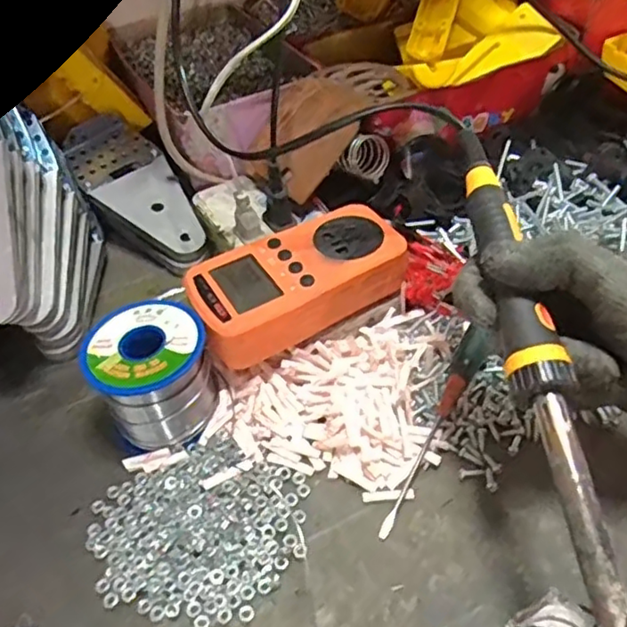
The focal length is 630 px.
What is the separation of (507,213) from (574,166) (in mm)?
262

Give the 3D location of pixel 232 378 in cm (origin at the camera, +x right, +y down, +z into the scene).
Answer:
(-4.8, 3.8, 36.9)

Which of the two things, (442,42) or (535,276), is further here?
(442,42)

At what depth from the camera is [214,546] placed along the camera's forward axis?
1.013 feet

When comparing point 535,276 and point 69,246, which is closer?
point 535,276

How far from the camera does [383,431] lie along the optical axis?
341 mm

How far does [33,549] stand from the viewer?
1.053 ft

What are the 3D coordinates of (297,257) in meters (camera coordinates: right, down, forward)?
(-0.009, -0.033, 0.367)

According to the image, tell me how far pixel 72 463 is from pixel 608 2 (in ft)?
1.75

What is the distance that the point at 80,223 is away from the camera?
445mm

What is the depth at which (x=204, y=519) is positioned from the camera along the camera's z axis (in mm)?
319

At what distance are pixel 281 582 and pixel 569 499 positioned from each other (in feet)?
0.48

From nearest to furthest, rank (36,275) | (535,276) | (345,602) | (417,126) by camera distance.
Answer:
(535,276) → (345,602) → (36,275) → (417,126)

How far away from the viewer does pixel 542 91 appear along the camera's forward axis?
52.8cm

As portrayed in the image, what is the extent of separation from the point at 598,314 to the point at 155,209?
33.8 cm

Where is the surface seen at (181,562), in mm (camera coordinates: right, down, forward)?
(-64, 121, 305)

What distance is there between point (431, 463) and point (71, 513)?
0.638 feet

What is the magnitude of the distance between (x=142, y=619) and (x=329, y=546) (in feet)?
0.31

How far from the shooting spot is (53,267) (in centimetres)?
39.8

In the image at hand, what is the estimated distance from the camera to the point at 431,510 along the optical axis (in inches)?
12.66

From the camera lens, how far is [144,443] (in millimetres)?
359

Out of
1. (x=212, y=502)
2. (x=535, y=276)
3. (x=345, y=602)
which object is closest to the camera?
(x=535, y=276)

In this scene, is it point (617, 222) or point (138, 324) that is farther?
point (617, 222)
